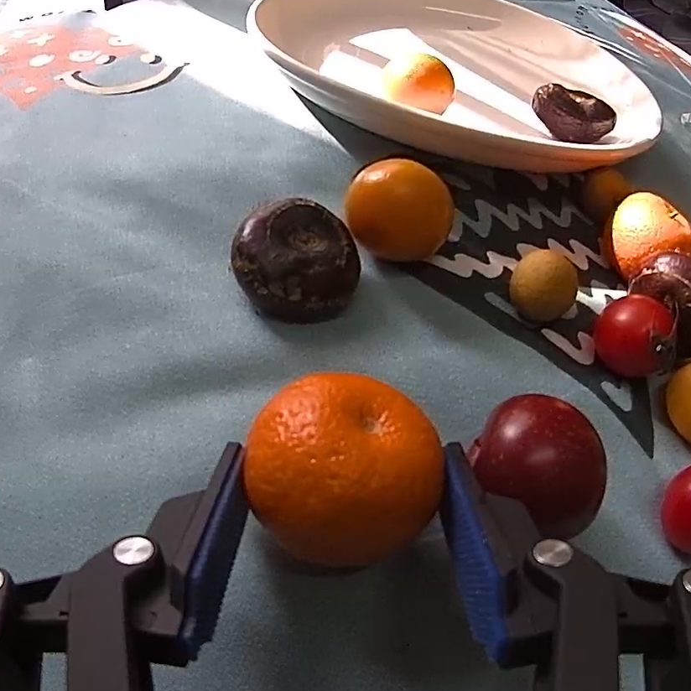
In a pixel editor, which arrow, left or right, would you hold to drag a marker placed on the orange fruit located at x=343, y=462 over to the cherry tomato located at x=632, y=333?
right

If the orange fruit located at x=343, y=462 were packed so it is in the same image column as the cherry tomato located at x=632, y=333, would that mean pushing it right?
yes

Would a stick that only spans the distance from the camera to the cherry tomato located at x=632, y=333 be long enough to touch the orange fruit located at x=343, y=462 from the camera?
yes

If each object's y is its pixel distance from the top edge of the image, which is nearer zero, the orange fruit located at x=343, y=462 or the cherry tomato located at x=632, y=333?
the cherry tomato

